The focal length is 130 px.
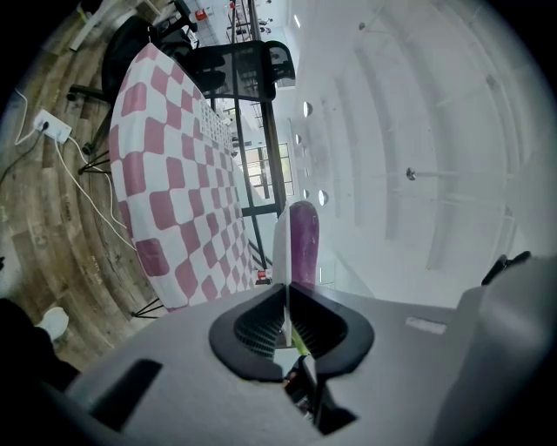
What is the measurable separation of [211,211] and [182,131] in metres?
0.31

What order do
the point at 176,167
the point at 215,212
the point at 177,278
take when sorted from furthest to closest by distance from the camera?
the point at 215,212 → the point at 176,167 → the point at 177,278

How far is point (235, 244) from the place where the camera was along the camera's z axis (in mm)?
672

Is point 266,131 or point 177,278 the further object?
point 266,131

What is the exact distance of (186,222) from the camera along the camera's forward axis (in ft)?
1.10

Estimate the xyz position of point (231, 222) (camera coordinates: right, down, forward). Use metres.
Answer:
(-0.261, 0.005, 0.671)

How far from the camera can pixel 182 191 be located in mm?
328

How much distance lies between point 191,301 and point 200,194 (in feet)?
1.13

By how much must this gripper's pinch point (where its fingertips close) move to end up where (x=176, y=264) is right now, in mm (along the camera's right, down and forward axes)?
(-270, 54, 159)

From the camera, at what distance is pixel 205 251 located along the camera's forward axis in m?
0.41

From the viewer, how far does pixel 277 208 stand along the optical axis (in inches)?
36.55

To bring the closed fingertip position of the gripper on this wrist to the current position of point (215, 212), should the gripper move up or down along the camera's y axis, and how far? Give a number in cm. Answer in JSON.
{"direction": "up", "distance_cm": 9.3}

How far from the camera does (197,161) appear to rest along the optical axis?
1.345ft

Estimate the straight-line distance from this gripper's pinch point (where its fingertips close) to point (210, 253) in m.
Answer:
0.42

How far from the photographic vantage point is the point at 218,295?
0.43m

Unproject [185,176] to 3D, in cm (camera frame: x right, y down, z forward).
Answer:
(-29.6, -14.0, 34.3)

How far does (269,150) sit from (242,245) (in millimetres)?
648

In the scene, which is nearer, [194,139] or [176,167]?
[176,167]

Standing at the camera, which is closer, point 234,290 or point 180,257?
point 180,257

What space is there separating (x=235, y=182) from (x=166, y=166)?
537mm

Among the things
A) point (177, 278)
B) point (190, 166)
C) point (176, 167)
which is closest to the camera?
point (177, 278)

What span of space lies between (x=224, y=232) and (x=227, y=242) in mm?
52

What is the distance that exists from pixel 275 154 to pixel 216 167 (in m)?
0.43

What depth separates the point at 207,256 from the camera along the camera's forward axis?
41.3cm

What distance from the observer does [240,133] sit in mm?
809

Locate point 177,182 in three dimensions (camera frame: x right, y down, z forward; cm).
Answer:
(-29.3, -11.0, 30.5)
